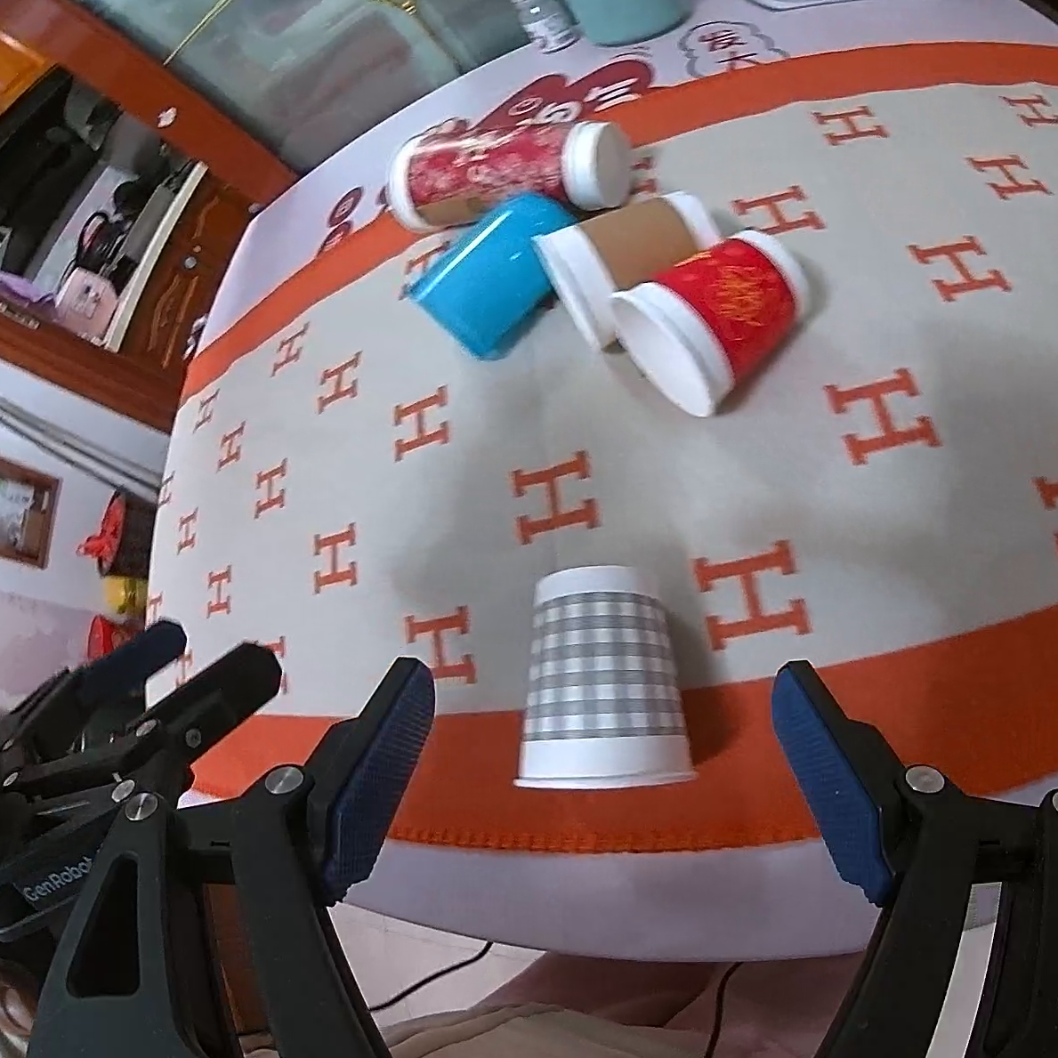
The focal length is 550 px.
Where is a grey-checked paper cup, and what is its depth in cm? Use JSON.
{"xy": [601, 678], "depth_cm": 19.8}
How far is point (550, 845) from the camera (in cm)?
24.7
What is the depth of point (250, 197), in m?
0.63
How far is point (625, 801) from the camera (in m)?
0.24
